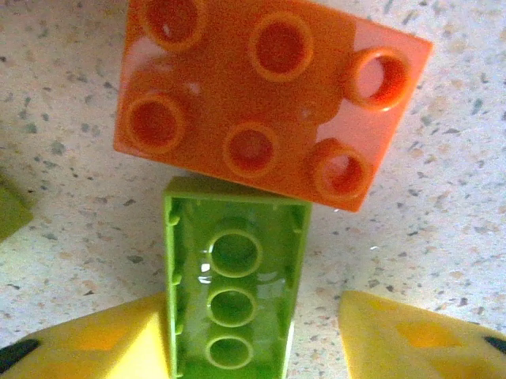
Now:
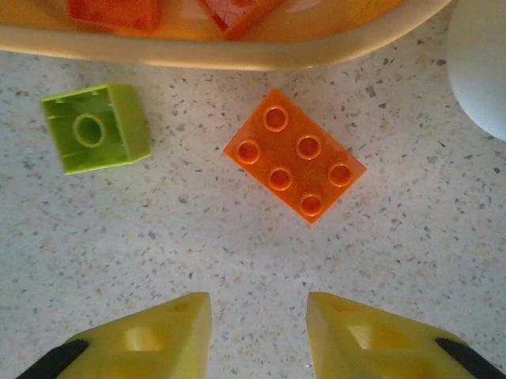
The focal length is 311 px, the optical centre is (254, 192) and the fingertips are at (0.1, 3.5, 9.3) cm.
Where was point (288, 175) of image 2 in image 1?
[265, 135]
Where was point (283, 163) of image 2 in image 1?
[240, 111]
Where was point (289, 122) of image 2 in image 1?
[212, 8]
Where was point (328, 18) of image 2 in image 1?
out of view
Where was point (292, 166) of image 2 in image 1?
[263, 112]
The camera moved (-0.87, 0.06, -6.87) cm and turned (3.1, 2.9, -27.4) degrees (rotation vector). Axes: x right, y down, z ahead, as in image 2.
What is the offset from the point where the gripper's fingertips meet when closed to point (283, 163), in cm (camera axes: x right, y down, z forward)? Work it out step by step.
Same point in image 1: (240, 111)
Lens distortion: small
Corrected for the turn = (240, 111) rotated by (-3.1, -2.9, 27.4) degrees = (260, 127)
Disparity in y = 127 - 163 = -36 px
Pixels from centre = 127 - 192 = -65 px
Depth = (focal length × move down - pixels from centre × move ahead) / disparity = (311 × 0.06 - (-65) × (-6.87)) / (-36) = (18.66 - 446.55) / (-36) = -427.89 / (-36) = 11.9 cm
Right of the camera = (x - centre x) × depth / focal length = (283 - 254) × 11.9 / 311 = 1.1 cm
Down from the camera = (y - centre y) × depth / focal length = (163 - 192) × 11.9 / 311 = -1.1 cm
From the fingertips = (right, down, depth) - fingertips = (1.1, -1.1, 11.9) - (0.1, 3.5, 9.3) = (1.0, -4.6, 2.6) cm
If I closed now, would that point be between the fingertips? no
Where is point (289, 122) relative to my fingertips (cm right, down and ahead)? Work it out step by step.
Same point in image 1: (212, 8)
Lens distortion: small
Corrected for the turn = (212, 8) rotated by (-3.1, -2.9, 27.4) degrees = (281, 27)
Disparity in y = 27 - 122 = -95 px
Pixels from centre = 27 - 192 = -165 px
Depth = (focal length × move down - pixels from centre × move ahead) / disparity = (311 × 0.06 - (-165) × (-6.87)) / (-95) = (18.66 - 1133.55) / (-95) = -1114.89 / (-95) = 11.7 cm
Right of the camera = (x - centre x) × depth / focal length = (289 - 254) × 11.7 / 311 = 1.3 cm
Down from the camera = (y - centre y) × depth / focal length = (122 - 192) × 11.7 / 311 = -2.6 cm
From the fingertips = (right, down, depth) - fingertips = (1.3, -2.6, 11.7) - (0.1, 3.5, 9.3) = (1.2, -6.1, 2.4) cm
If I closed now, would that point be between the fingertips? no
